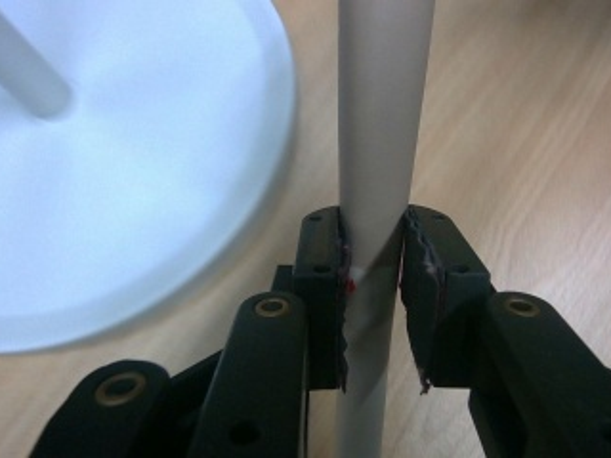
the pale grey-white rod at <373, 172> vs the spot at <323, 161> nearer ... The pale grey-white rod at <373, 172>
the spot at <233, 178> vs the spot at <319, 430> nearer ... The spot at <319, 430>
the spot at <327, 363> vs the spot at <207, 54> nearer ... The spot at <327, 363>
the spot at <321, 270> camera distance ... 7.8 centimetres
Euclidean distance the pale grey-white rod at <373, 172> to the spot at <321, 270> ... 2.2 centimetres
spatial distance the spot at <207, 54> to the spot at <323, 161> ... 7.2 centimetres
